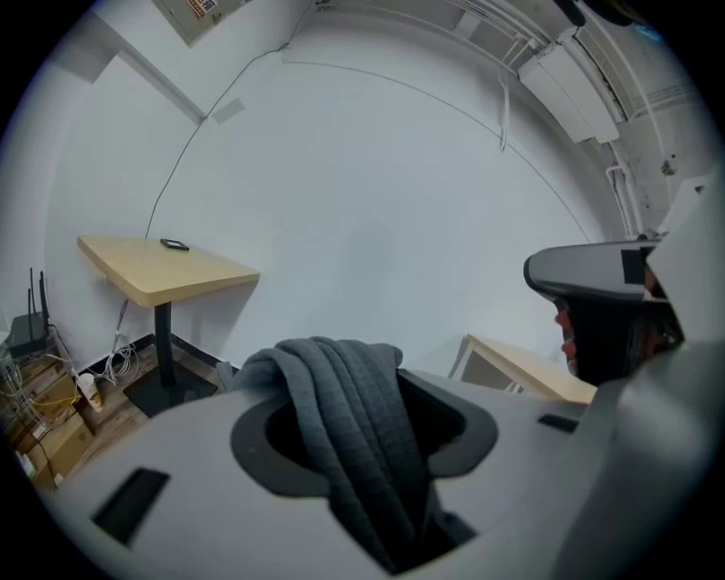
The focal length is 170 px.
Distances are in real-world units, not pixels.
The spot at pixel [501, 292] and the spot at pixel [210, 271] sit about one hundred forty centimetres from each other.
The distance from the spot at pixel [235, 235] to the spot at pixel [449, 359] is one hundred thirty-two centimetres.
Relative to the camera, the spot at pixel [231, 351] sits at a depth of seventy-eight centimetres.
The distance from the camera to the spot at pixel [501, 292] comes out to eighty-six centimetres.
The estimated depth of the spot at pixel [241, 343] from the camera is seventy-eight centimetres.
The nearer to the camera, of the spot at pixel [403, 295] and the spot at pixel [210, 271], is the spot at pixel [210, 271].
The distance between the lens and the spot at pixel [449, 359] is ninety centimetres.
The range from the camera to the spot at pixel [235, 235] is sixty-eight centimetres.
